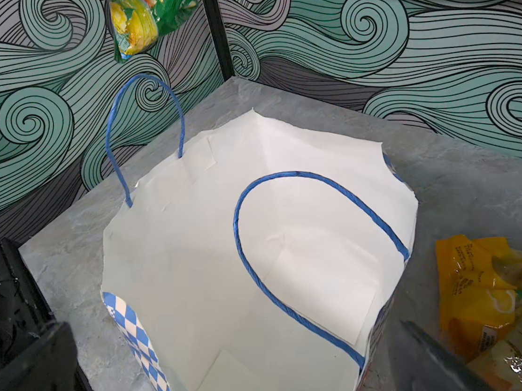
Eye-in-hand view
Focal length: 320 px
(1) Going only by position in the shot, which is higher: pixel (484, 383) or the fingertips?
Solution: the fingertips
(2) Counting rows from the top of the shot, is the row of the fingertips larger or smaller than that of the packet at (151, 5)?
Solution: larger
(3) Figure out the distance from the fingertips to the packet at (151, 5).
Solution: approx. 32.0 cm
